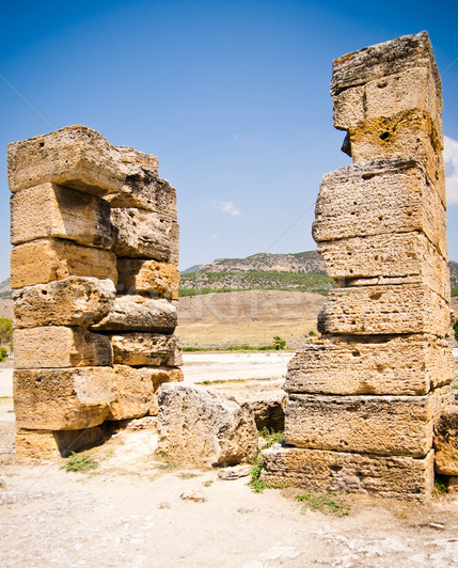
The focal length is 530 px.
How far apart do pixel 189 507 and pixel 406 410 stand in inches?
93.4

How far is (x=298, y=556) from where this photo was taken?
4.06m

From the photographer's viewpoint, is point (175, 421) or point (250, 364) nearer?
point (175, 421)

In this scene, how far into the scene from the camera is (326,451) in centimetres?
549

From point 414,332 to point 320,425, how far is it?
53.9 inches

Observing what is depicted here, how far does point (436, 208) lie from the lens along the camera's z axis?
6420 mm

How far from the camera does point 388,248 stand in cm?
554

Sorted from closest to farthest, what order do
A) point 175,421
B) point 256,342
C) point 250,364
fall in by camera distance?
point 175,421 → point 250,364 → point 256,342

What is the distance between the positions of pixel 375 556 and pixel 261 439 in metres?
3.66

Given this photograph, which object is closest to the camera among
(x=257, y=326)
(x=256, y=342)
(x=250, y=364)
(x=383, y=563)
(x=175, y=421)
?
(x=383, y=563)

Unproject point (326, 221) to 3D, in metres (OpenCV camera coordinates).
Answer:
(1.07, -0.69, 5.86)

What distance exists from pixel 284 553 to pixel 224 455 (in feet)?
7.59

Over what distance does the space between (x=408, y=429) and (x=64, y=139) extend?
5781 millimetres

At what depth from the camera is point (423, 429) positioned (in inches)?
201

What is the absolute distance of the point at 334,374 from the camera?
5600 millimetres

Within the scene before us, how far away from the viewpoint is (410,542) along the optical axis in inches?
166

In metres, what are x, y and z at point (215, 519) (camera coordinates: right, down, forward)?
(-0.13, 2.22, 4.92)

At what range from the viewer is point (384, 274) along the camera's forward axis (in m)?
5.51

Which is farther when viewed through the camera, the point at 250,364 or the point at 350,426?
the point at 250,364

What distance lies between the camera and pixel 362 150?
5.99m

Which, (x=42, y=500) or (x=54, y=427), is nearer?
(x=42, y=500)

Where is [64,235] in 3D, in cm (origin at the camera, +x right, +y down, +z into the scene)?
(-237, -70, 755)

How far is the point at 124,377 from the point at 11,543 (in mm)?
3944
